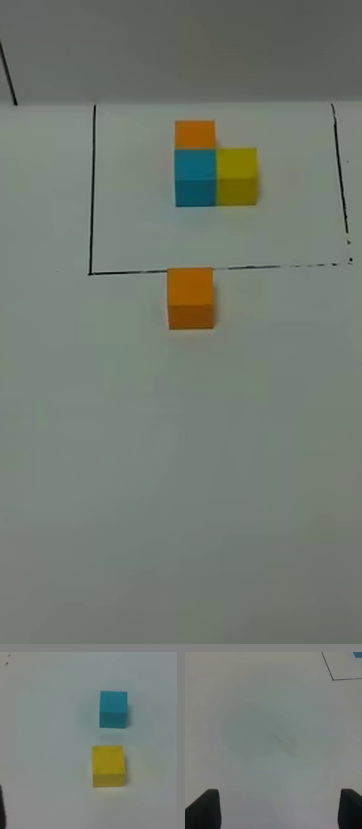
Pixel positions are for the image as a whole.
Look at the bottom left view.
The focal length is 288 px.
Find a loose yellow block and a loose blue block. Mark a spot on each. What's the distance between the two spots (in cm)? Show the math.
Loose yellow block: at (109, 765), depth ≈ 35.9 cm
Loose blue block: at (113, 708), depth ≈ 41.0 cm
Difference in the image plane ≈ 7.4 cm
Depth difference = 41.0 - 35.9 = 5.1 cm
Straight-line distance = √(difference in the image plane² + depth difference²) = √(7.4² + 5.1²) = 9.0 cm
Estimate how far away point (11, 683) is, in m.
0.505
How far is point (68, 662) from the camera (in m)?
0.536
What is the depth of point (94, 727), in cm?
43.7
